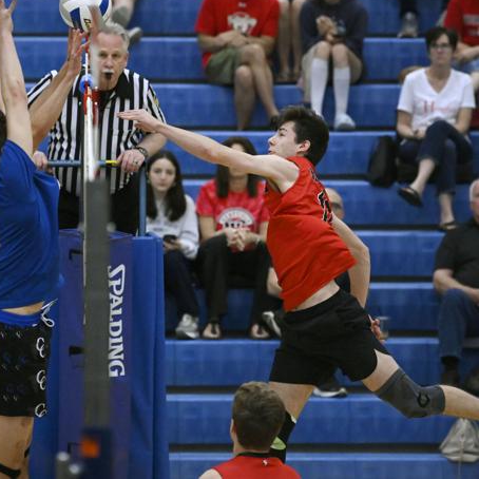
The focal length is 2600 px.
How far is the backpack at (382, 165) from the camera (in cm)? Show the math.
Edges: (382, 135), (382, 188)
Actual size ≈ 37.6 cm
Apparent size = 188 - 135 = 53 px
Depth = focal length × actual size / apparent size = 2600 × 37.6 / 53 = 1844.5 cm
